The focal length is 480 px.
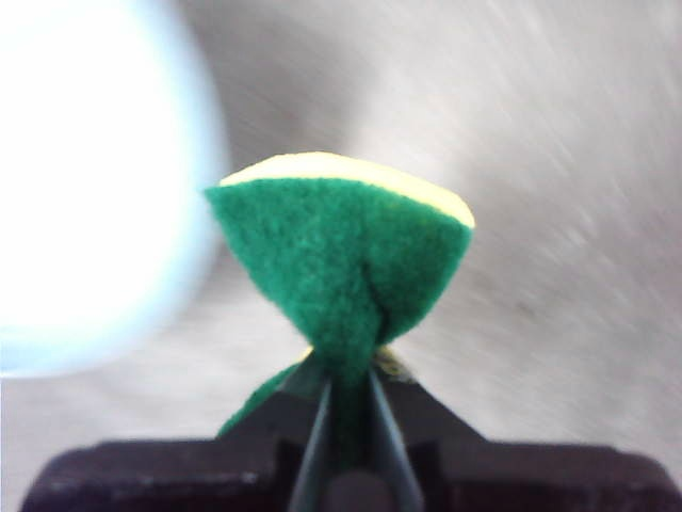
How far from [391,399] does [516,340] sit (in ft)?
0.545

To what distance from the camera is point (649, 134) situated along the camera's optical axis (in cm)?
25.9

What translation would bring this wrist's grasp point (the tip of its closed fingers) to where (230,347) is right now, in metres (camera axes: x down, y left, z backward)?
(0.021, 0.066, -0.140)

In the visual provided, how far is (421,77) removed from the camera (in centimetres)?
28.1

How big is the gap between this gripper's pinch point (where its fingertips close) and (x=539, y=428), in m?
0.153

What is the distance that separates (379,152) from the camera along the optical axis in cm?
27.5

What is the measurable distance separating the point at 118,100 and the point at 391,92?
160 millimetres

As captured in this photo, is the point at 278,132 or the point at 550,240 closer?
the point at 550,240

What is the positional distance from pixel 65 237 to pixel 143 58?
4.46 inches

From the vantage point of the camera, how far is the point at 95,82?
283mm

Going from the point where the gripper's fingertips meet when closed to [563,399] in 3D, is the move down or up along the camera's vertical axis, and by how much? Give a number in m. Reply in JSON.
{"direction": "down", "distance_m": 0.041}

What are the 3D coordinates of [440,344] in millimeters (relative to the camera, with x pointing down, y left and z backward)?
(45, -46, -243)

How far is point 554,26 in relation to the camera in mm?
276

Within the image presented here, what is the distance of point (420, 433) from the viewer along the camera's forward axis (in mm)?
82

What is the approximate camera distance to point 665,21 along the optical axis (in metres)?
0.269

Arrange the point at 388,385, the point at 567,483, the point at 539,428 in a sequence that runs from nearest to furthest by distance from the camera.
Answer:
the point at 567,483, the point at 388,385, the point at 539,428

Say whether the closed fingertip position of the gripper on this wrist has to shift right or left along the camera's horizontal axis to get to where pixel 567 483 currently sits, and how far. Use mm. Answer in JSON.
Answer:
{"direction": "right", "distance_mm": 23}

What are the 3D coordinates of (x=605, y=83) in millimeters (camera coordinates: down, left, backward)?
(-94, -142, -267)

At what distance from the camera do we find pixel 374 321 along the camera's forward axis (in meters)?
0.109

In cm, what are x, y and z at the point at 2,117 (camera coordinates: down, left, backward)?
(-7.8, 19.9, -27.5)

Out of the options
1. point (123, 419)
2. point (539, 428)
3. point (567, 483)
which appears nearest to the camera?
point (567, 483)

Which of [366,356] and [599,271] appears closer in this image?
[366,356]

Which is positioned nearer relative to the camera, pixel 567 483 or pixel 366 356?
pixel 567 483

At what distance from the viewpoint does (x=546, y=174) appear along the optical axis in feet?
0.855

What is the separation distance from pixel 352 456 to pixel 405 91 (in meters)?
0.224

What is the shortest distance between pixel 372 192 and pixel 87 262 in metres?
0.227

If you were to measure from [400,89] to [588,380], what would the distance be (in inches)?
7.32
